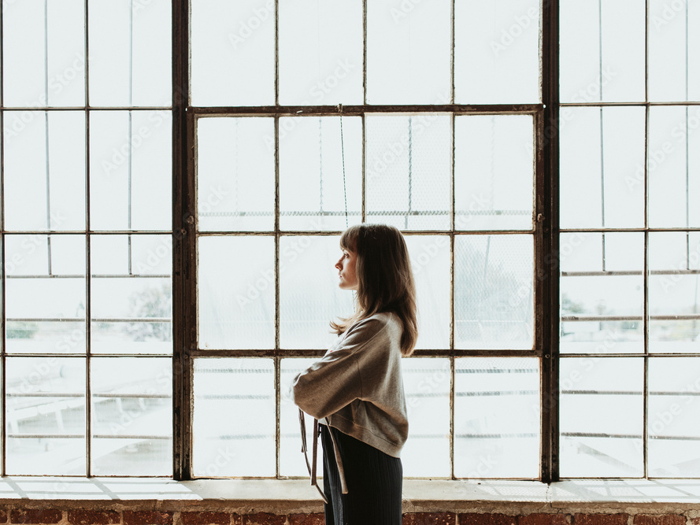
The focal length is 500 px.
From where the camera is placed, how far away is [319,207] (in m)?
2.00

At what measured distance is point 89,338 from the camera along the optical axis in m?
2.03

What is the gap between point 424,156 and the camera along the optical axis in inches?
78.7

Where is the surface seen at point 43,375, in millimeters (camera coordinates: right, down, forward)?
(-1243, 457, 2040)

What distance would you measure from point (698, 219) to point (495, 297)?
0.86 m

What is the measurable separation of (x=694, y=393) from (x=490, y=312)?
868mm

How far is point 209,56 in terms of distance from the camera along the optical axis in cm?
203

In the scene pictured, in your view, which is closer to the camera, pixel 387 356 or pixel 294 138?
pixel 387 356

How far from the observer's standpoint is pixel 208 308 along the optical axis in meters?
2.02

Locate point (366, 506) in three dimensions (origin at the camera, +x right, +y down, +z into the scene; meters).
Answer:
(0.04, 0.66, 1.35)

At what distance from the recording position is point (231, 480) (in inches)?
78.8

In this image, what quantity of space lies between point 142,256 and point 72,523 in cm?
104

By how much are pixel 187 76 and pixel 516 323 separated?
165cm

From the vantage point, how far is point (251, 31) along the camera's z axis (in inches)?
79.4

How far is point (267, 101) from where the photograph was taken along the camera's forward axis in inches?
79.3

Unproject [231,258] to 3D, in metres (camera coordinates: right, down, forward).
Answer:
(-0.48, -0.02, 2.02)

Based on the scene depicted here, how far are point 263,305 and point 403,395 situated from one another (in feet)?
2.65

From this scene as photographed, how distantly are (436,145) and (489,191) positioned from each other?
0.92 ft

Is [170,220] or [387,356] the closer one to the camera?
[387,356]

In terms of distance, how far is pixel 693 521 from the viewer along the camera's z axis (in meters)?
1.83
